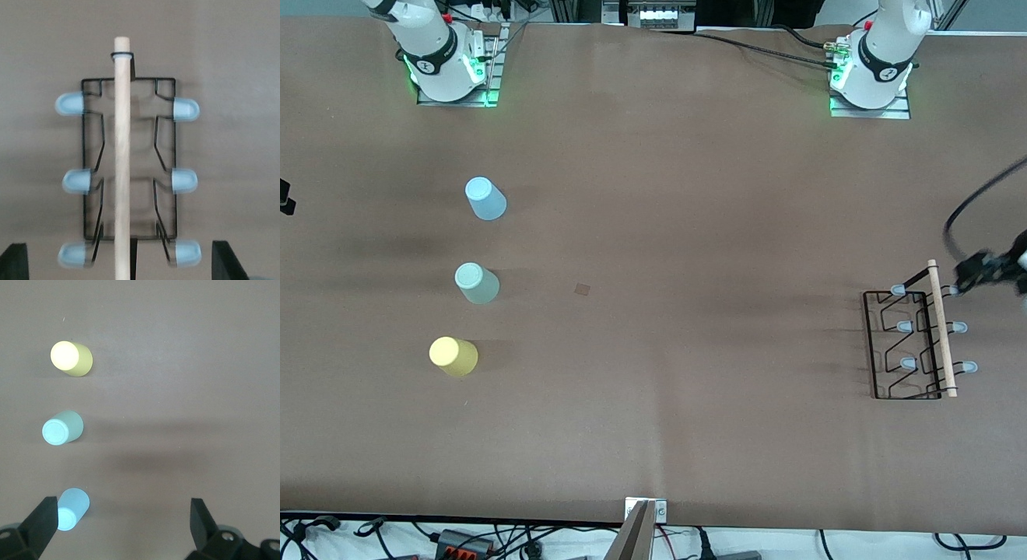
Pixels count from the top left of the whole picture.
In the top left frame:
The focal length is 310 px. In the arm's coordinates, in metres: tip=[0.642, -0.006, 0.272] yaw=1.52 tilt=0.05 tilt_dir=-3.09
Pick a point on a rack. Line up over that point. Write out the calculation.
Rack: at (127, 174)
Going straight down, the gripper lands at: (129, 200)
Gap right in the image: about -0.001 m
Gap up in the image: about 0.022 m
Image right, in the arm's axes = (cos(yaw), sin(yaw)) = (cos(1.52), sin(1.52)) = (0.051, 0.999)
Image up, in the arm's axes = (-sin(yaw), cos(yaw)) = (-0.999, 0.051)
Move = gap right * image right + gap up * image up = -0.001 * (0.051, 0.999) + 0.022 * (-0.999, 0.051) = (-0.022, 0.000) m
Target = tip + move = (0.642, -0.006) + (-0.022, 0.000) = (0.620, -0.006) m
Distance to move = sqrt((-0.022)^2 + 0.000^2) = 0.022 m
Lined up before moving (within 0.02 m)? 0.022 >= 0.02, so no
